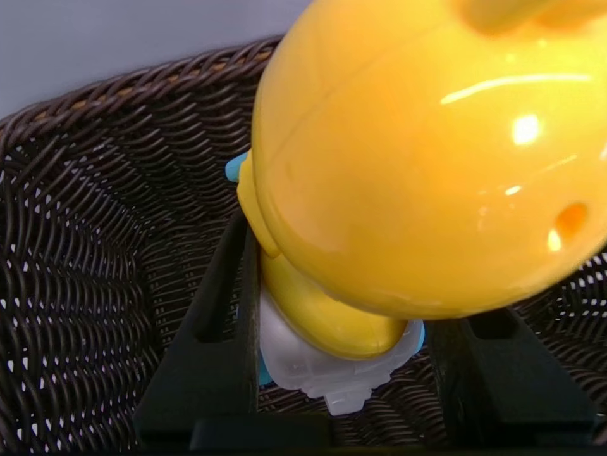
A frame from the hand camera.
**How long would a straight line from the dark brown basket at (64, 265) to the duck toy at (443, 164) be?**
My estimate is 18 centimeters.

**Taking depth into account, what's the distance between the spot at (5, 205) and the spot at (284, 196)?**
About 15 centimeters.

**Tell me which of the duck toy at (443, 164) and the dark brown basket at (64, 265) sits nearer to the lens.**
That would be the duck toy.

